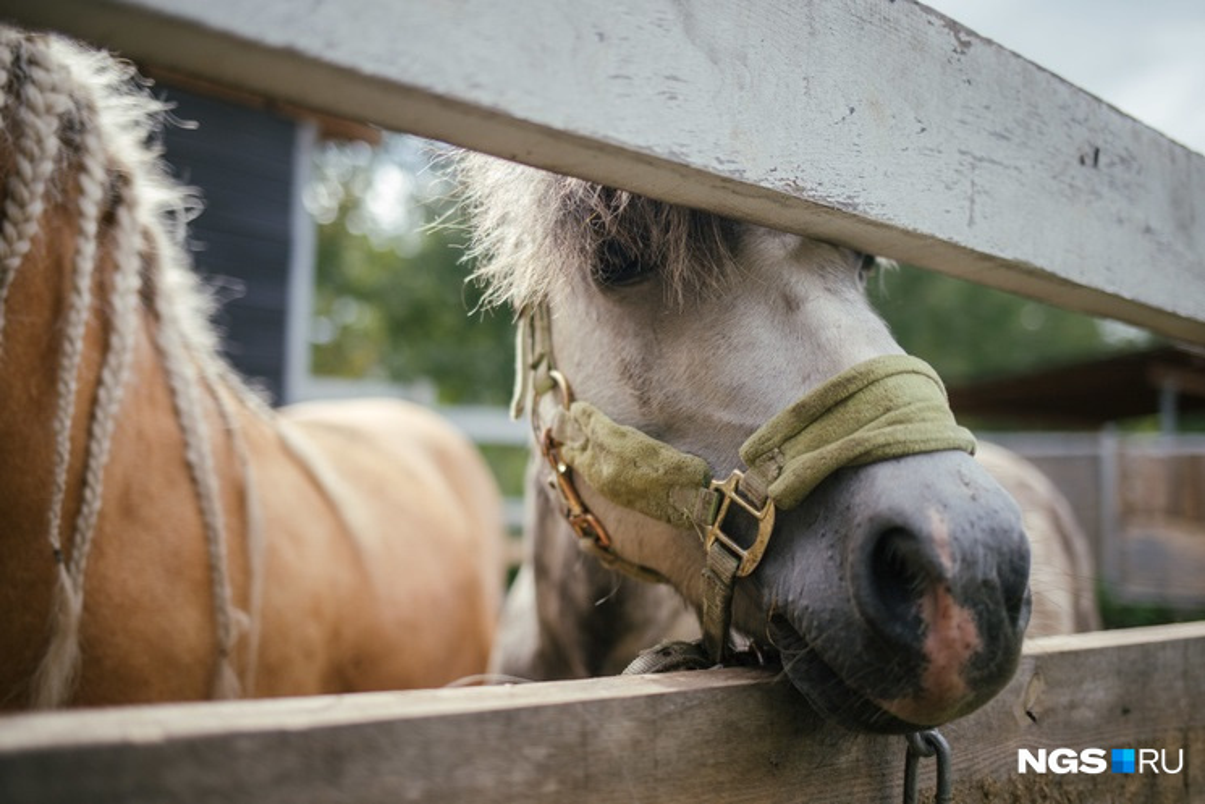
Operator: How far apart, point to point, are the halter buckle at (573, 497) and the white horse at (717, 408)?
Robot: Close to 119 mm.
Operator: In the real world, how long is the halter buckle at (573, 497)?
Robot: It's about 77 mm long.
